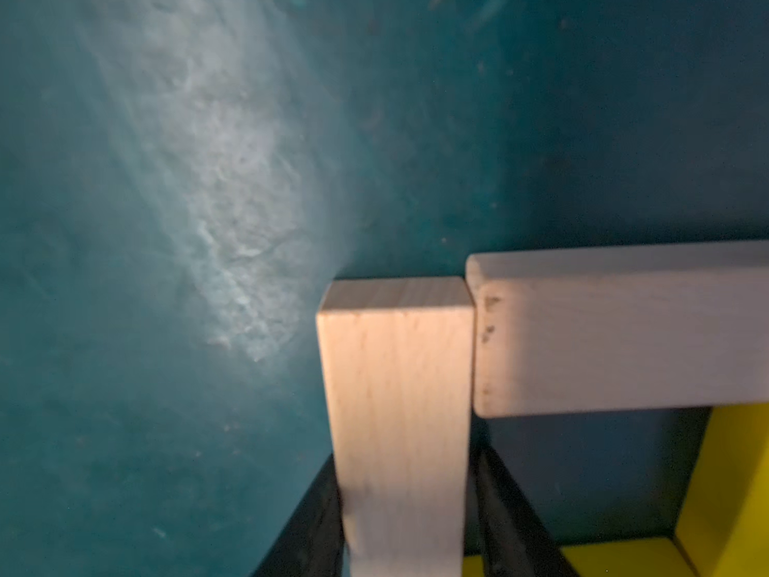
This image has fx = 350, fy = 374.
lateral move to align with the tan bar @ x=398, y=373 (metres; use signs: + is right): -0.002
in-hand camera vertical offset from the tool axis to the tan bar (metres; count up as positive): 0.043
